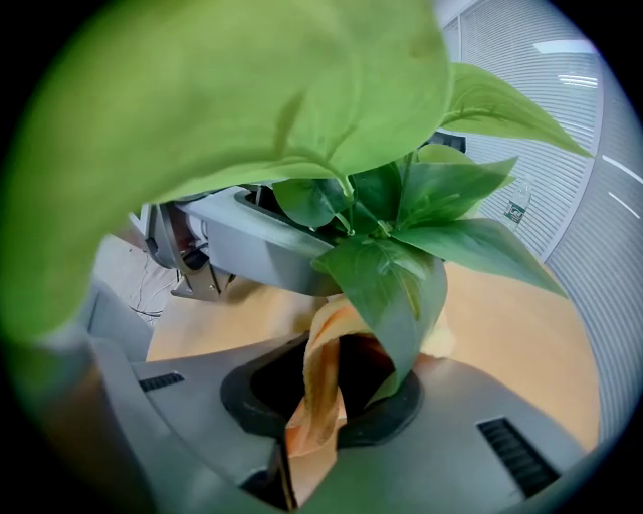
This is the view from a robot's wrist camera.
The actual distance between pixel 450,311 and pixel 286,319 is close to 21.5 centimetres.
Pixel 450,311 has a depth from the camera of 16.6 centimetres.
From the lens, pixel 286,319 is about 16.2 centimetres away.
